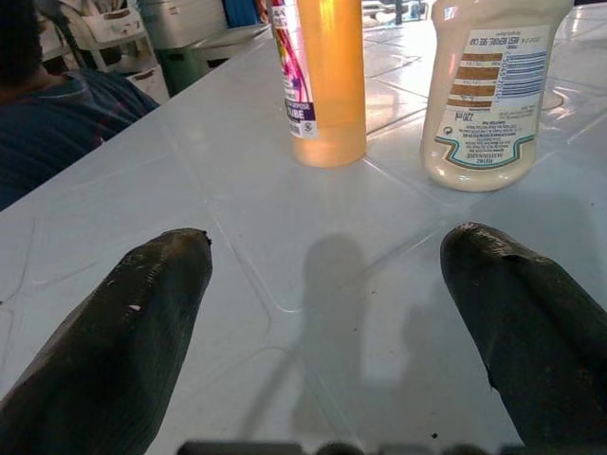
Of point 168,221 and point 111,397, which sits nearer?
point 111,397

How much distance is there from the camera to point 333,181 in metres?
0.252

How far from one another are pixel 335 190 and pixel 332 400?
0.139 metres

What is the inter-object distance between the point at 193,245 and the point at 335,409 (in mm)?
77

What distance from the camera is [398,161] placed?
26.1 centimetres

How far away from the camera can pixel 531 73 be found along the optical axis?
0.578 feet

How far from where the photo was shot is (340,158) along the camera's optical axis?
0.259 meters

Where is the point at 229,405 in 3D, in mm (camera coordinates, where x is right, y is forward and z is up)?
(-28, 135, -62)

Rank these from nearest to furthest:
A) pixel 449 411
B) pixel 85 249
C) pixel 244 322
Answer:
pixel 449 411 → pixel 244 322 → pixel 85 249

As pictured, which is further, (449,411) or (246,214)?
(246,214)

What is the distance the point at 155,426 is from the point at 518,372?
6.9 cm

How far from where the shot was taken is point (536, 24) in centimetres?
16.6

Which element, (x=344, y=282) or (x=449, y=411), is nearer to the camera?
(x=449, y=411)

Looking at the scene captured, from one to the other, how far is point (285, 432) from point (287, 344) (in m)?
0.034

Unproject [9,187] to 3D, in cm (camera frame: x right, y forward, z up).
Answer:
(-33.6, 43.1, 4.6)

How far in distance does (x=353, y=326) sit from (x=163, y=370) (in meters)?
0.094

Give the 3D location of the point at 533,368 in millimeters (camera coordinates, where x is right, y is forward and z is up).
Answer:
(40, 68, -25)

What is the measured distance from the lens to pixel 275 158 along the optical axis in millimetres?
292

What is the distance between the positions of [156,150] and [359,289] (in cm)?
25.8

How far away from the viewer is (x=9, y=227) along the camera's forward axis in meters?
0.265

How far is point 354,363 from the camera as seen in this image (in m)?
0.142

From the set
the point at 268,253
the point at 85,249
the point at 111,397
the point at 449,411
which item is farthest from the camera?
the point at 85,249

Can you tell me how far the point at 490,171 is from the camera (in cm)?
20.4
